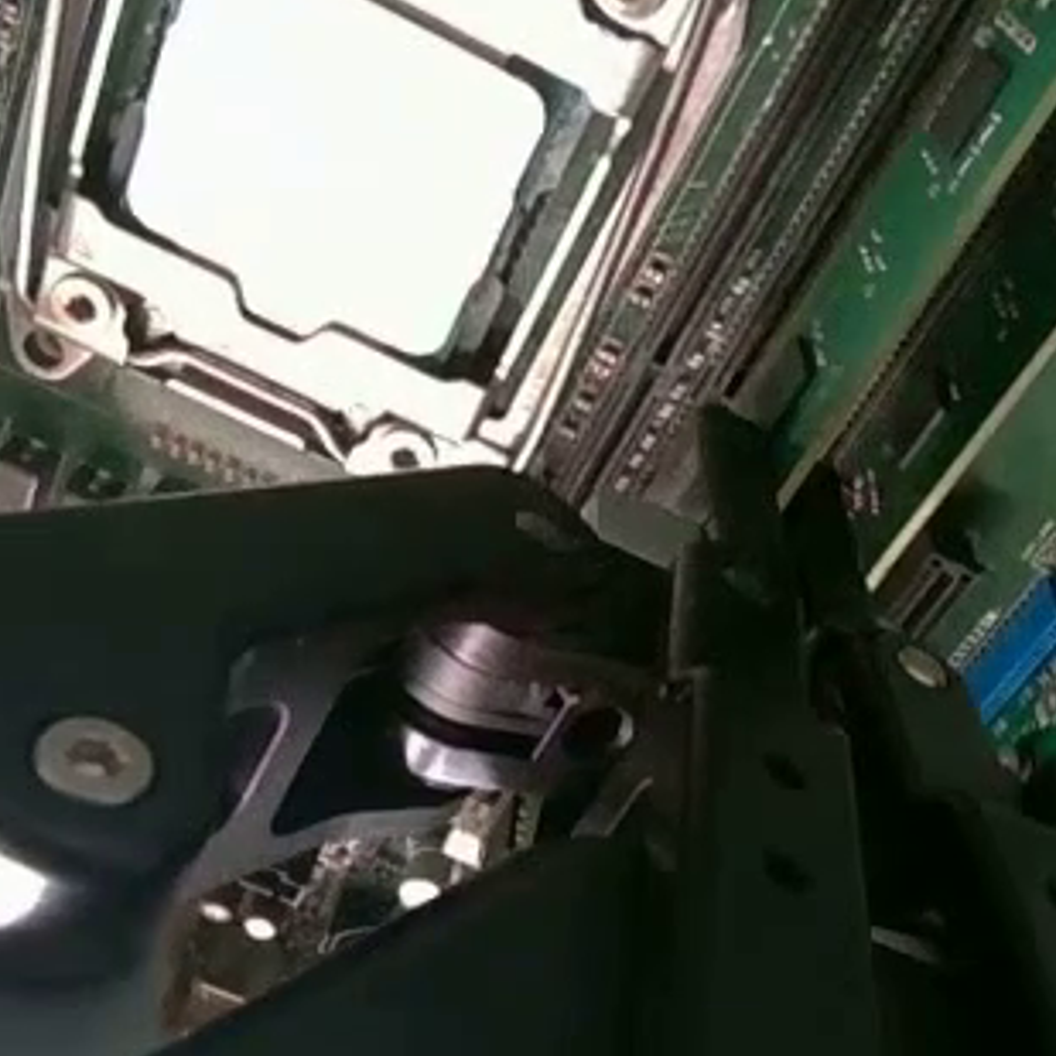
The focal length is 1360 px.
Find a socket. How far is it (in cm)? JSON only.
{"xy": [329, 131], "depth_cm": 16.0}
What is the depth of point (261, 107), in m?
0.159
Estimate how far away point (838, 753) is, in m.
0.101
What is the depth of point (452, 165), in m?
0.162
